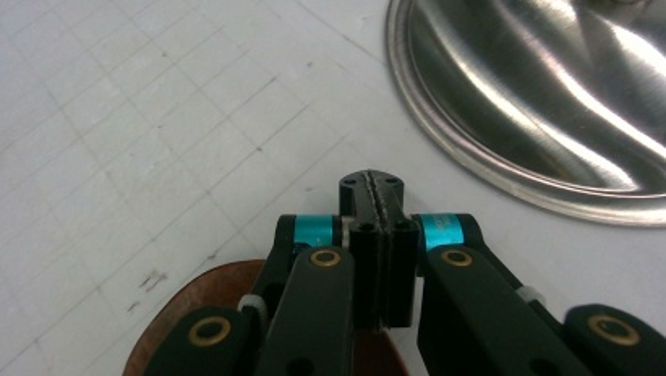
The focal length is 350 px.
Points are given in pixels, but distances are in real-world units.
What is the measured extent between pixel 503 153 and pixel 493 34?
1.78 inches

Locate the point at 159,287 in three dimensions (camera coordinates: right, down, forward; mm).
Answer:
(-55, 32, 112)

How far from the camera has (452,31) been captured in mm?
126

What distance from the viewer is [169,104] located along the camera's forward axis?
139 mm

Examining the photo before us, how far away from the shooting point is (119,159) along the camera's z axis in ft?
0.434

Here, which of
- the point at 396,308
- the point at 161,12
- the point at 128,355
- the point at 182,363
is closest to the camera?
the point at 182,363

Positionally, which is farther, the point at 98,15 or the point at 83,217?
the point at 98,15

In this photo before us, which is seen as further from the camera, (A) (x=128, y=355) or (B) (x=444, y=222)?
(A) (x=128, y=355)

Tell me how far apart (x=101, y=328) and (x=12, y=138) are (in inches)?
3.69

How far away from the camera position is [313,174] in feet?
0.391

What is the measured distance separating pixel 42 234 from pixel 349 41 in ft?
0.438

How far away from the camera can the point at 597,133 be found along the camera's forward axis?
0.105 m

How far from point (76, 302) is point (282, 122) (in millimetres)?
91

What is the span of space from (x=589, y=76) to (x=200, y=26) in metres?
0.149

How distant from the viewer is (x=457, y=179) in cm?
11.2

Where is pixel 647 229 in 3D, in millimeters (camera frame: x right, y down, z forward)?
(88, 12, 98)

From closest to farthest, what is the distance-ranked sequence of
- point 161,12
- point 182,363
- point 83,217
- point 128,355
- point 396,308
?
point 182,363 → point 396,308 → point 128,355 → point 83,217 → point 161,12

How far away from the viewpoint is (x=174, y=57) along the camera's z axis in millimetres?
148

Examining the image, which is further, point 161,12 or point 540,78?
point 161,12

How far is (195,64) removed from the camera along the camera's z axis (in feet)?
0.474

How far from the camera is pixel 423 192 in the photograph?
0.366 ft

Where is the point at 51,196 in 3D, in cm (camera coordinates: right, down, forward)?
(-10.5, 0.3, 13.0)
